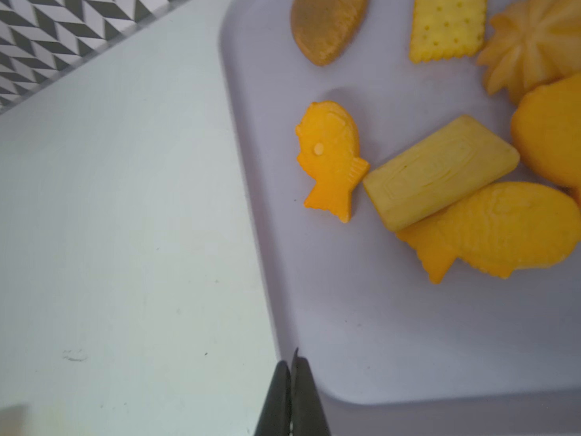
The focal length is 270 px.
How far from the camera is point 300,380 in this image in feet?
0.266

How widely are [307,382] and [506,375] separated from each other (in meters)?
0.091

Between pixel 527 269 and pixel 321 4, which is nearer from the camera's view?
pixel 527 269

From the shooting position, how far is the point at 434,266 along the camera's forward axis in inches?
4.80

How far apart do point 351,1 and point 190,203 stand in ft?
0.514

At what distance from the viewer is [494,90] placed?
0.131 metres

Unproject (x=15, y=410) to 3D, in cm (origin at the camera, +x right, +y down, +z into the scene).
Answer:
(-26.3, 17.0, 22.7)

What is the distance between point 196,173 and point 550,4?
202 mm

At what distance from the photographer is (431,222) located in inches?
4.86

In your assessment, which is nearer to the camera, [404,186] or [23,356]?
[404,186]

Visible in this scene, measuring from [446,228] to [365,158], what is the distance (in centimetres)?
5.3

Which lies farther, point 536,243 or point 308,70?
point 308,70

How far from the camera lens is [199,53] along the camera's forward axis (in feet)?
0.717

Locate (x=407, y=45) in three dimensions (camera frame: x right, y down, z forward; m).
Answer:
(0.062, -0.087, 0.151)

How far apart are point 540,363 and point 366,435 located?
77mm

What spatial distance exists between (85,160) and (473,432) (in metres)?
0.346

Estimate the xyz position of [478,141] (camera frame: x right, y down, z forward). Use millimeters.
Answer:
(78, -30, 120)

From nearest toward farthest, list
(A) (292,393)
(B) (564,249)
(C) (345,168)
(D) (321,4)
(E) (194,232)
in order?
1. (A) (292,393)
2. (B) (564,249)
3. (C) (345,168)
4. (D) (321,4)
5. (E) (194,232)

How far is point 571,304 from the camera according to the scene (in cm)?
11.2

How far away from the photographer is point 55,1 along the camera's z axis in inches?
9.75

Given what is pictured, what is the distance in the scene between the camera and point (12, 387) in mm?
234

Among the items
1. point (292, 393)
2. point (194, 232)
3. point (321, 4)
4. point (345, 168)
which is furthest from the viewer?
point (194, 232)

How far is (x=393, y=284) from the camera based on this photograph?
0.136m
